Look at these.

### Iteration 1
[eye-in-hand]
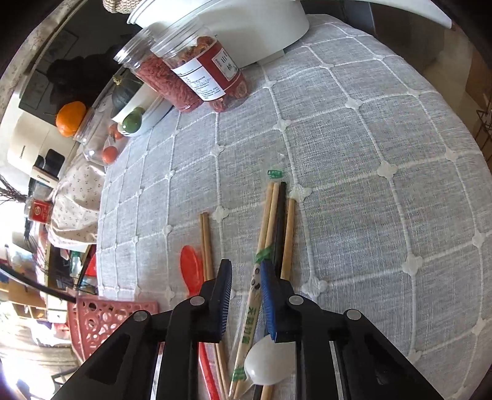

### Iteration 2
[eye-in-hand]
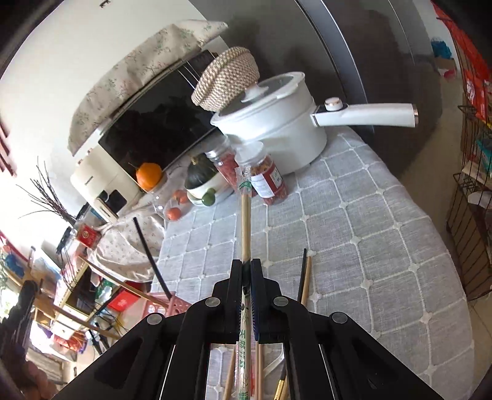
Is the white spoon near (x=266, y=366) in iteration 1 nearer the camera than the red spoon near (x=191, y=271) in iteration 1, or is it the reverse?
I'd say the white spoon.
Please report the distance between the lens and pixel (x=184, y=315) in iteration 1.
Pixel (x=184, y=315) in iteration 1 sits about 6.9 cm away.
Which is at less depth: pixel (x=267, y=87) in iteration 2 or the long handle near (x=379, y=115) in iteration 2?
The long handle near (x=379, y=115) in iteration 2 is nearer.
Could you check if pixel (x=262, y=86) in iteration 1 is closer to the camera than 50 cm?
yes
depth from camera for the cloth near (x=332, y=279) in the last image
The camera is 23.2 cm from the cloth near (x=332, y=279) in the last image.
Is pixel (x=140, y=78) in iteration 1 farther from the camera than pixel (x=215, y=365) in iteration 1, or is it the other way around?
My answer is pixel (x=140, y=78) in iteration 1.
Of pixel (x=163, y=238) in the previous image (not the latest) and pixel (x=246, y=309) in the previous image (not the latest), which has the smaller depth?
Closer: pixel (x=246, y=309) in the previous image (not the latest)
